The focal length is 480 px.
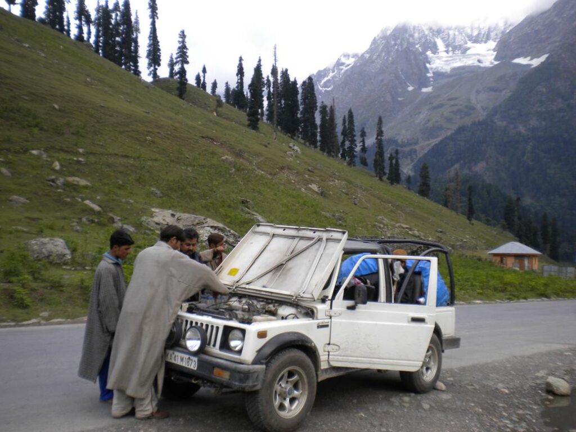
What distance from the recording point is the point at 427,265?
6.80 metres

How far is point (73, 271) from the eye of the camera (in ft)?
48.5

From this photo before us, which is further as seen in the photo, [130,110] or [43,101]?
[130,110]

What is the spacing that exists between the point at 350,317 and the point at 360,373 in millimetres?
2321

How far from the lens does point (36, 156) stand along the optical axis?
1018 inches

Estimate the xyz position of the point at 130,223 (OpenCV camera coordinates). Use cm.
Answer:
(-737, 35, 2231)

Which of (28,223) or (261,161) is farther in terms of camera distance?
(261,161)

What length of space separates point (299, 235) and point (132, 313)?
7.96ft

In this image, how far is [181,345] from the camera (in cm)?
505

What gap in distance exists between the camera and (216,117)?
6481cm

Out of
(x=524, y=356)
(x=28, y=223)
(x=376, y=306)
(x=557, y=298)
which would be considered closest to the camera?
(x=376, y=306)

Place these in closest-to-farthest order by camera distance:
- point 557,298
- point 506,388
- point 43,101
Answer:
point 506,388
point 557,298
point 43,101

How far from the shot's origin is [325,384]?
6730mm

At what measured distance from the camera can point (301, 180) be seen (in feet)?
149

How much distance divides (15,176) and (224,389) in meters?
22.7

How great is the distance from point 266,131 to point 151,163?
45.2 m

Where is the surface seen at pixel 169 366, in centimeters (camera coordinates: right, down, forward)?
(-126, 159, 506)

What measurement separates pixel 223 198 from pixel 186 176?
3.23 meters

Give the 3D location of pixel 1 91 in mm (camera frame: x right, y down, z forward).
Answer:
(-18963, -8223, 31688)

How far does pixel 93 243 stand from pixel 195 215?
669 cm

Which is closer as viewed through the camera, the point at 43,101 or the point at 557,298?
the point at 557,298

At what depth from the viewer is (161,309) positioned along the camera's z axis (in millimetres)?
4953

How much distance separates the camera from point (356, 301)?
554 cm
